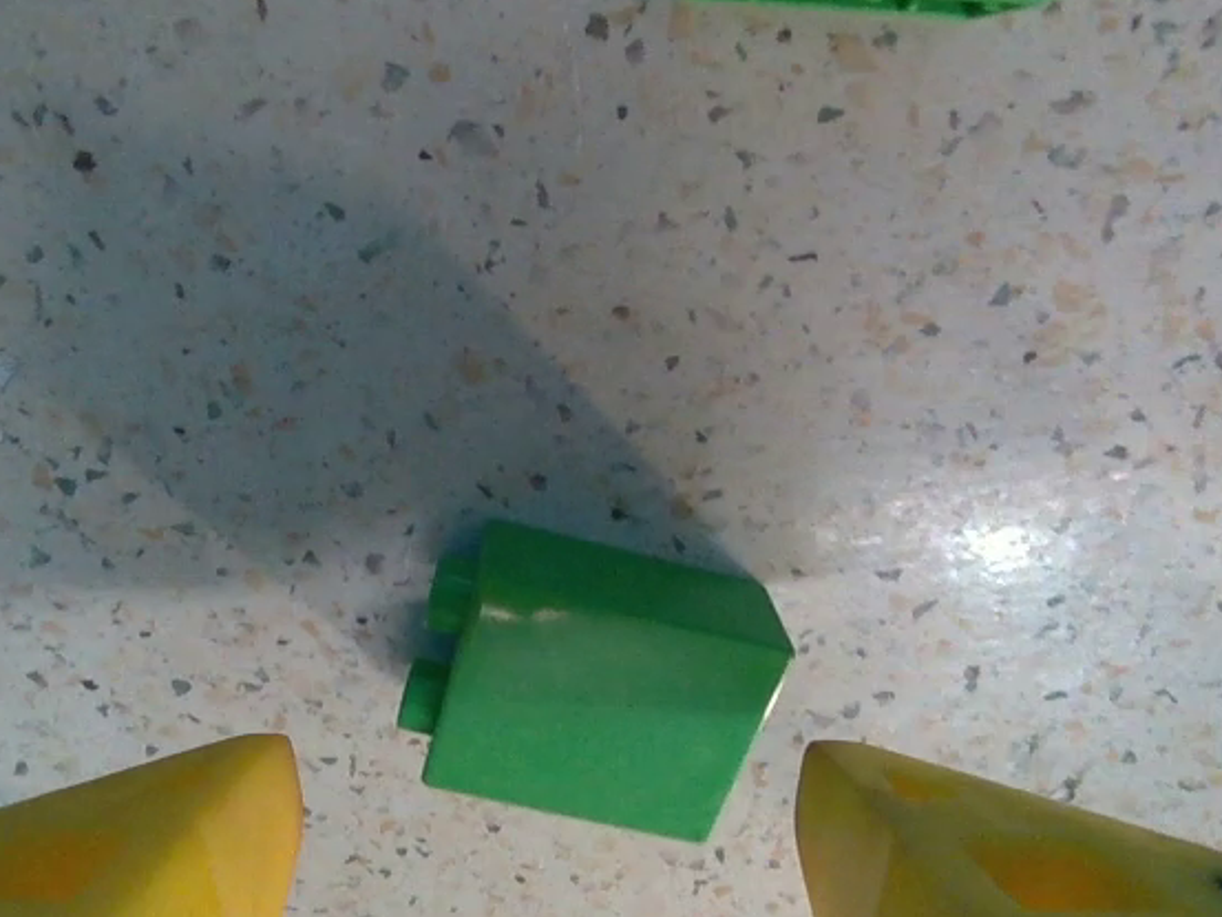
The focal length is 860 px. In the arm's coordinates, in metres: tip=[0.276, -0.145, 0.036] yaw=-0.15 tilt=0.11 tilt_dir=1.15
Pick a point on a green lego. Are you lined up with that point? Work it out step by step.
Green lego: pixel (602, 681)
Going straight down, the gripper lands at: (544, 719)
Gap right in the image ~ 0.006 m
Gap up in the image ~ 0.005 m
Image right, in the arm's axes = (cos(yaw), sin(yaw)) = (cos(-0.15), sin(-0.15)) = (0.989, -0.149)
Image up, in the arm's axes = (-sin(yaw), cos(yaw)) = (0.149, 0.989)
Move = gap right * image right + gap up * image up = 0.006 * (0.989, -0.149) + 0.005 * (0.149, 0.989) = (0.007, 0.004) m
New position = tip + move = (0.276, -0.145) + (0.007, 0.004) = (0.283, -0.141) m
Distance to move = sqrt(0.007**2 + 0.004**2) = 0.008 m
Lined up (within 0.02 m)? 0.008 < 0.02, so yes
